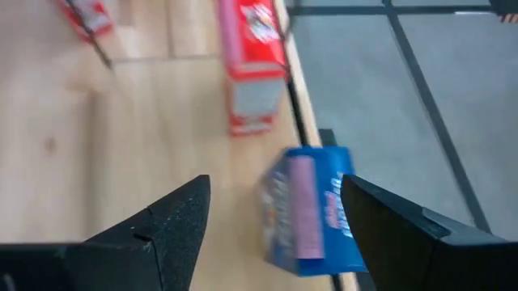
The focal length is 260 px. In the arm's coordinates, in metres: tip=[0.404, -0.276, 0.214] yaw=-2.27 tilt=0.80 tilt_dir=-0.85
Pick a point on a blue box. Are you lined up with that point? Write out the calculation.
Blue box: pixel (307, 213)
Going straight down, the gripper lands at: (244, 230)
Gap right in the image ≈ 0.022 m
Gap up in the image ≈ -0.004 m
Image right, in the arm's axes = (cos(yaw), sin(yaw)) = (cos(-2.27), sin(-2.27)) = (-0.644, -0.765)
Image up, in the arm's axes = (-sin(yaw), cos(yaw)) = (0.765, -0.644)
Move = gap right × image right + gap up × image up = 0.022 × (-0.644, -0.765) + (-0.004) × (0.765, -0.644) = (-0.017, -0.014) m
New position = tip + move = (0.404, -0.276) + (-0.017, -0.014) = (0.387, -0.290) m
Length of the move = √((-0.017)² + (-0.014)²) = 0.022 m
Lined up (within 0.02 m)? 0.022 ≥ 0.02, so no
